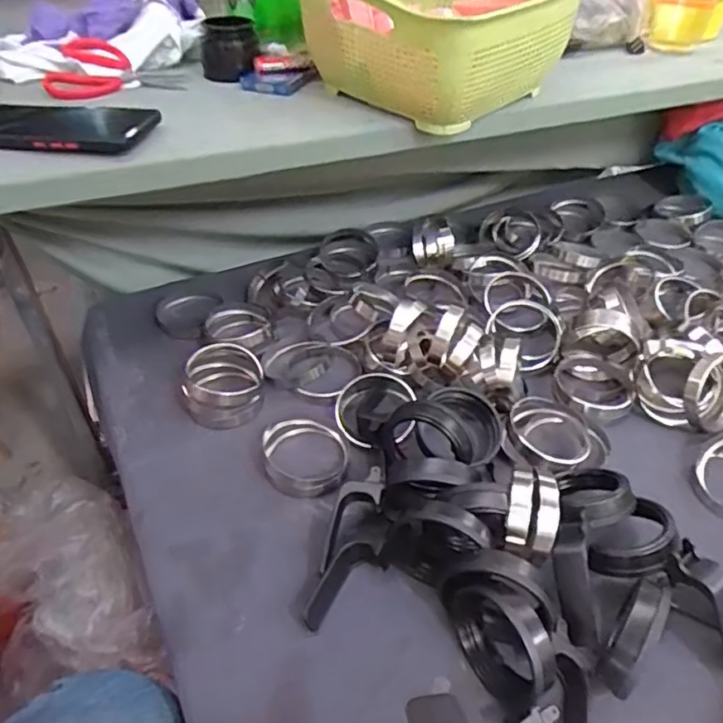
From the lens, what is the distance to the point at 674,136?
87.3 cm

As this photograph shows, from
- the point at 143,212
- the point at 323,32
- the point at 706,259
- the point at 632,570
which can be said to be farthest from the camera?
the point at 706,259

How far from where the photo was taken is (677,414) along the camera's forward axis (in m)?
0.541

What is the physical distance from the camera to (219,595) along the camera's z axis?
1.405 ft

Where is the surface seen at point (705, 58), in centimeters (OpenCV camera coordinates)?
(42.7, -37.6, 75.2)

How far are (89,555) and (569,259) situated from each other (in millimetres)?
728

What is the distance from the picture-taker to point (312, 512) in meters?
0.480

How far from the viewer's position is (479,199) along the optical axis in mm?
929

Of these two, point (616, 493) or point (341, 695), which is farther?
point (616, 493)

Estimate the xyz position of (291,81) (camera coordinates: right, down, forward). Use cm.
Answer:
(-7.8, -31.1, 67.3)

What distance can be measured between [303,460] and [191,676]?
0.617ft

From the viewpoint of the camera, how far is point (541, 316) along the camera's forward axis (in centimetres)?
66.0

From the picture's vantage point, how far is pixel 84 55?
0.683 meters

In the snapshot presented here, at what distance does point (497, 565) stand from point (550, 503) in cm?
7.1

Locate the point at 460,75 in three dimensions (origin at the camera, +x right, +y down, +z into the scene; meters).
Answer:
(0.086, -0.249, 0.526)

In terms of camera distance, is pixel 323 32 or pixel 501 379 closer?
pixel 501 379

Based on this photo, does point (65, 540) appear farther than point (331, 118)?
Yes

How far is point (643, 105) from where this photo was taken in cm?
69.5

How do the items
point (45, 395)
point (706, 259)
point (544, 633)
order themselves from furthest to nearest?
point (45, 395) → point (706, 259) → point (544, 633)

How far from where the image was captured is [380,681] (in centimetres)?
38.5

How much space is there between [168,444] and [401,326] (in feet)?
0.769

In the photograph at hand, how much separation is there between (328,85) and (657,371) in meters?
0.451

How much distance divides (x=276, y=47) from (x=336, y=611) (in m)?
0.623
